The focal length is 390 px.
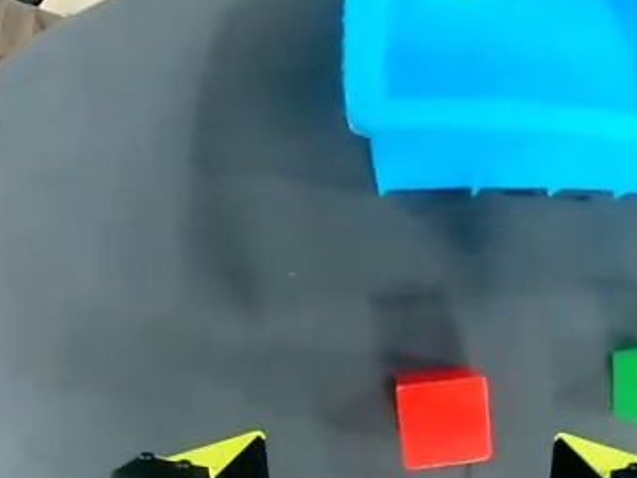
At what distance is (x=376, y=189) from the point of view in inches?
6.25

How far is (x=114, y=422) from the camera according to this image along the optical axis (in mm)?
157

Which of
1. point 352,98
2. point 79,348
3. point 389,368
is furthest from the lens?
point 79,348

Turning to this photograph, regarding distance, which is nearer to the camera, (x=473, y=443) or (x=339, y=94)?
(x=473, y=443)

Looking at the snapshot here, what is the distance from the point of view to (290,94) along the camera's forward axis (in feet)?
0.583

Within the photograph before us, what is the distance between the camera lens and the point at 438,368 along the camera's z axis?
0.139 metres

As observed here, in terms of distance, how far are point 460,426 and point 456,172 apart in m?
0.086

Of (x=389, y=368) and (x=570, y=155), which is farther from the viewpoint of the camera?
(x=389, y=368)

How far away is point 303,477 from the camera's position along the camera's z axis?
0.137m

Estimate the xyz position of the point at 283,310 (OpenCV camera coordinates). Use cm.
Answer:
(-1.4, 2.8, 15.5)

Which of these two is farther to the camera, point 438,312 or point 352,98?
point 438,312

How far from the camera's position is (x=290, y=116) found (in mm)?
175

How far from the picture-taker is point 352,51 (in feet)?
0.310

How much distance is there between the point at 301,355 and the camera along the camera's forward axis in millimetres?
150

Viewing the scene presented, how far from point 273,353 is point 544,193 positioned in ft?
0.427

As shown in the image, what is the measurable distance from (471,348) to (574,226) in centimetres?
6.9

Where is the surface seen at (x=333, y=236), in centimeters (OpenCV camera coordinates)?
(0.6, -0.1, 15.7)

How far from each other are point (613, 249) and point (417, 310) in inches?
3.60

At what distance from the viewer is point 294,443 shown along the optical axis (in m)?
0.142

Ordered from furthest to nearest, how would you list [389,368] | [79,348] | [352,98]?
1. [79,348]
2. [389,368]
3. [352,98]

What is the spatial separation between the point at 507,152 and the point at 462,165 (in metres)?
0.018

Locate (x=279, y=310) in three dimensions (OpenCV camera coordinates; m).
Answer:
(-0.016, 0.028, 0.155)

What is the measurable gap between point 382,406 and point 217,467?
7.8 centimetres
